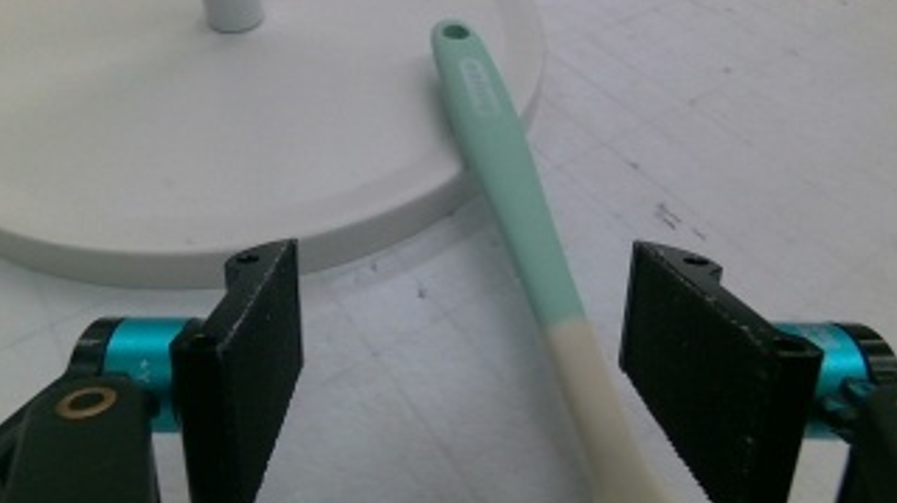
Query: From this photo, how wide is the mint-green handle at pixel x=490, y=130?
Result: Maybe 1.4 centimetres.
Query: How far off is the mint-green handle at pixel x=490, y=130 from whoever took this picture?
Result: Its depth is about 15.8 centimetres.
